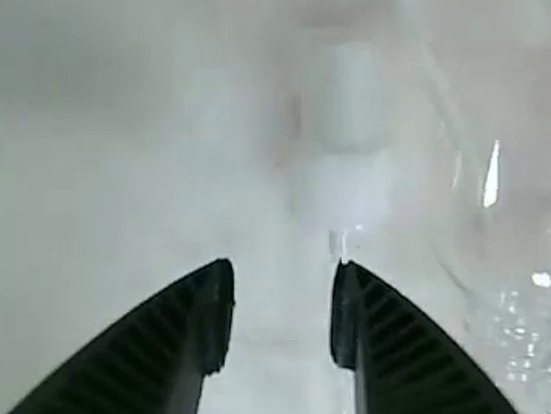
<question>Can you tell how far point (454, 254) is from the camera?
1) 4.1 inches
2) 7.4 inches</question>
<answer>2</answer>
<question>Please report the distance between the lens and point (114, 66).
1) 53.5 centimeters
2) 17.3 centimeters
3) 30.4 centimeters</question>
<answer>2</answer>
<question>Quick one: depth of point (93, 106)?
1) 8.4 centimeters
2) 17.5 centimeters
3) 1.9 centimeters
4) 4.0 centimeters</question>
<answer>2</answer>
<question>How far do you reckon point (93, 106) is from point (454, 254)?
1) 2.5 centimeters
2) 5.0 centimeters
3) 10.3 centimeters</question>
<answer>3</answer>
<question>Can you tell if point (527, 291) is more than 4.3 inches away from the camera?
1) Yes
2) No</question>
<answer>1</answer>
